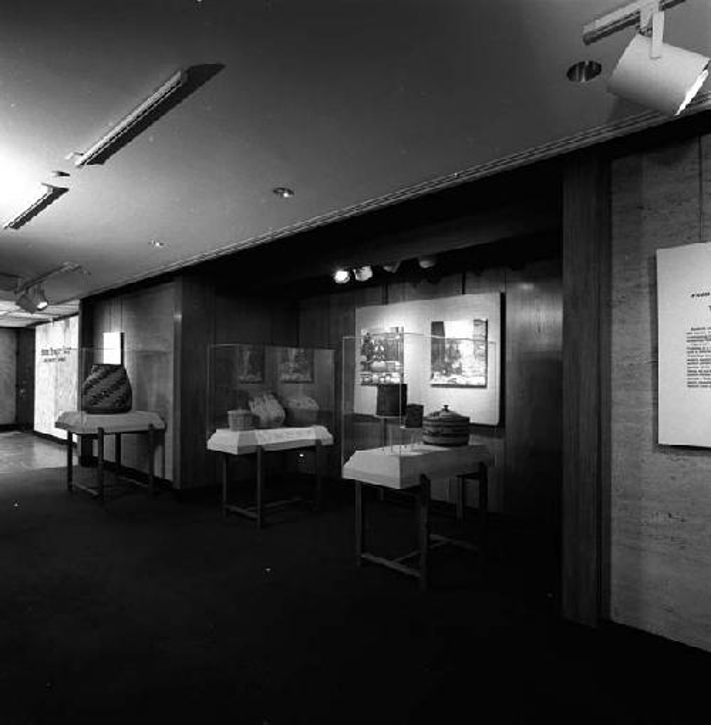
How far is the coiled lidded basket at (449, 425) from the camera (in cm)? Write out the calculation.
Edge pixels: (422, 425), (470, 425)
Physical size: about 33.2 cm
Size in pixels = 470 - 422 = 48 px
Focal length: about 540 px
Distance = focal length * physical size / size in pixels = 540 * 33.2 / 48 = 373.5 cm
